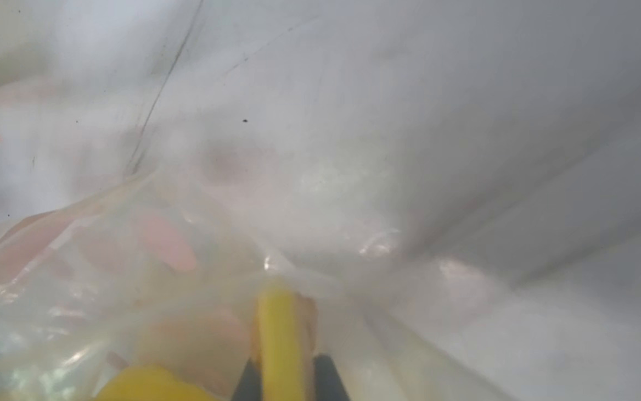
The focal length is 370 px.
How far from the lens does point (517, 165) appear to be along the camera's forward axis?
9.2cm

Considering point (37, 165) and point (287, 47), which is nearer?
point (287, 47)

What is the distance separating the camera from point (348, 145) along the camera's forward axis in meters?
0.11

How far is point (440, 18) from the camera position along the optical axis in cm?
8.7

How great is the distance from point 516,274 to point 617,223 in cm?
2.5

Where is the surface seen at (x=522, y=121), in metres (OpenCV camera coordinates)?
(0.046, -0.017, 0.088)

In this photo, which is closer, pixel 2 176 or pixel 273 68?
pixel 273 68

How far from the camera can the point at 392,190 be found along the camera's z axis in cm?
11.0

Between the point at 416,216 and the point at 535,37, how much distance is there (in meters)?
0.05

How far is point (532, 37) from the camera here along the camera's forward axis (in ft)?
0.26

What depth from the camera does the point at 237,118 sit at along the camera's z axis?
4.97 inches

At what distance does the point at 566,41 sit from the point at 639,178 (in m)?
0.03

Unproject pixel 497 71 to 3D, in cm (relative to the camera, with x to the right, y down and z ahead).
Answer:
(4.0, -2.8, 8.6)

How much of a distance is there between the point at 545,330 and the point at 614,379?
0.02 meters

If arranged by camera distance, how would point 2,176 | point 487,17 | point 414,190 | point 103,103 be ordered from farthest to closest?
1. point 2,176
2. point 103,103
3. point 414,190
4. point 487,17

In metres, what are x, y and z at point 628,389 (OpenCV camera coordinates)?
(0.075, 0.043, 0.101)

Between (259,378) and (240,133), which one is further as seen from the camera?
(240,133)

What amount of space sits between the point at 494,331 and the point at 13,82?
266 millimetres

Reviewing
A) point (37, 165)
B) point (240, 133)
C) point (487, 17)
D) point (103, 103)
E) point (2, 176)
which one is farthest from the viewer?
point (2, 176)

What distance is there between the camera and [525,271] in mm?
102

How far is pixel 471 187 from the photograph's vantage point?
3.90 inches

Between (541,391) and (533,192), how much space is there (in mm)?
56

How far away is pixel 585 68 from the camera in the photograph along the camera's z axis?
0.259ft
